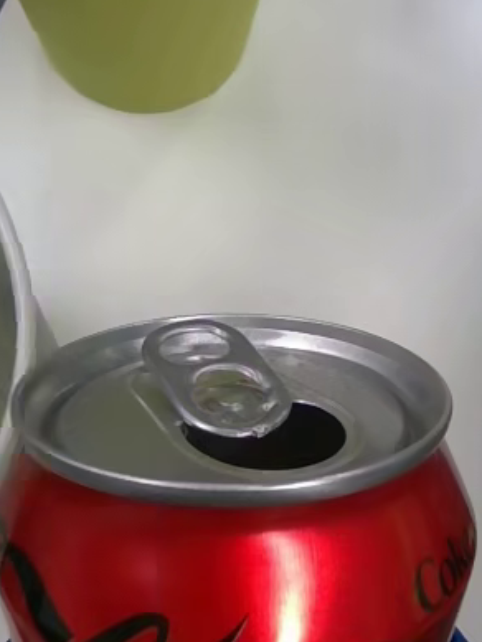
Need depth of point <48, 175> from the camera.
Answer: roughly 482 mm
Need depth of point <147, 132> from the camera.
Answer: roughly 496 mm
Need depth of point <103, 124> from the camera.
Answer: roughly 495 mm
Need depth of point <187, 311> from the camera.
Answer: roughly 468 mm
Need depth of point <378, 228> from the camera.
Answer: roughly 493 mm
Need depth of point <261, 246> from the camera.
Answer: roughly 482 mm
